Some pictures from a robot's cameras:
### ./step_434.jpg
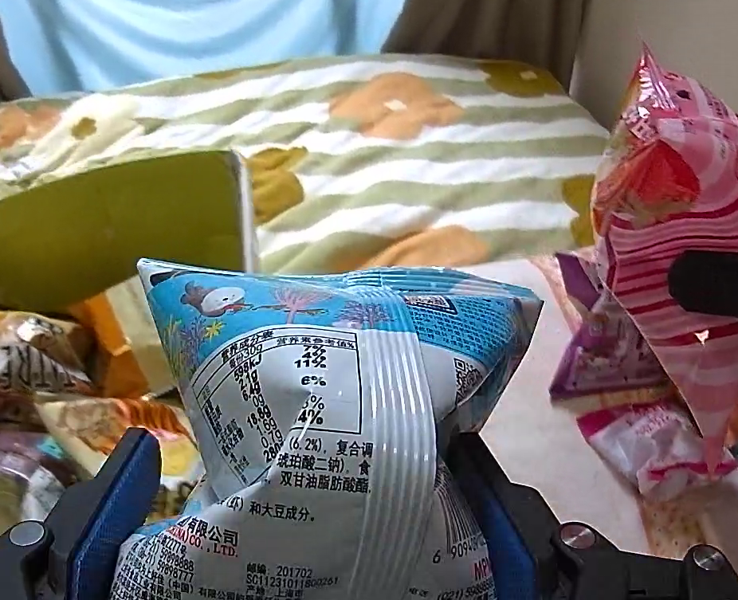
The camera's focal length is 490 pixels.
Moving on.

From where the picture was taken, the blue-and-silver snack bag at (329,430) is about 0.08 meters away.
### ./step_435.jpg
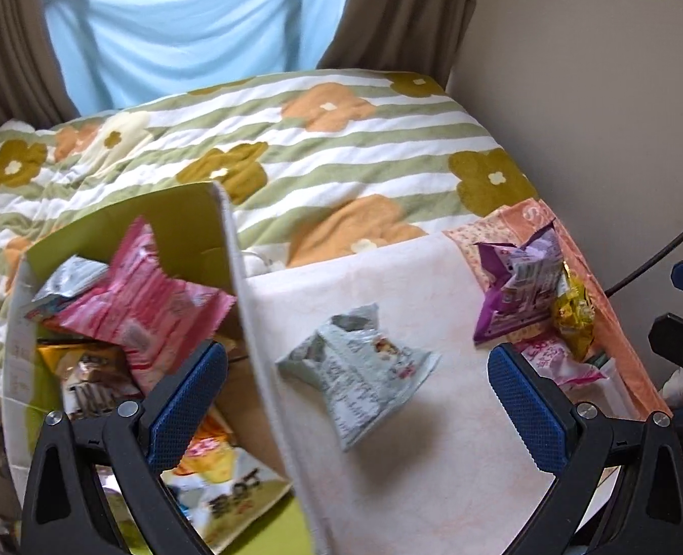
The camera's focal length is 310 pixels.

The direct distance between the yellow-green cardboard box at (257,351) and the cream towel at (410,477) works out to 0.20 meters.
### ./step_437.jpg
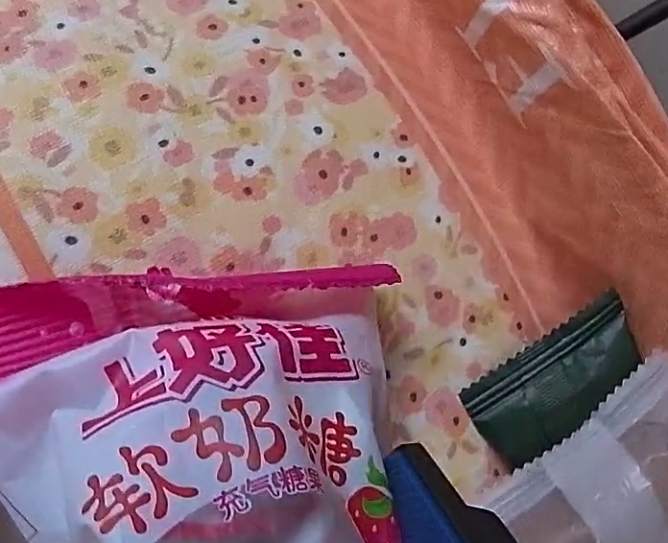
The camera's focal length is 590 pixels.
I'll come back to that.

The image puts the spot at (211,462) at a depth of 0.09 meters.
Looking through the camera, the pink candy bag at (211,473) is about 0.09 meters away.
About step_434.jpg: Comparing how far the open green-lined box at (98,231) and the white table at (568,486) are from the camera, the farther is the open green-lined box.
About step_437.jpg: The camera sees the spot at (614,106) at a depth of 0.14 meters.
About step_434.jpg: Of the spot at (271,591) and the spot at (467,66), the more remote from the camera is the spot at (467,66).
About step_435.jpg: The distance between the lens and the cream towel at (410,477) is 0.25 meters.
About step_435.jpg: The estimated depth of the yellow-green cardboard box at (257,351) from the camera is 0.18 meters.
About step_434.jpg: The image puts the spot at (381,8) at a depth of 1.35 meters.
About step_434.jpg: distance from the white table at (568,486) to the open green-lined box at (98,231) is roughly 0.43 meters
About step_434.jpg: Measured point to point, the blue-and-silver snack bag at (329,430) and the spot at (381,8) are 1.58 meters apart.
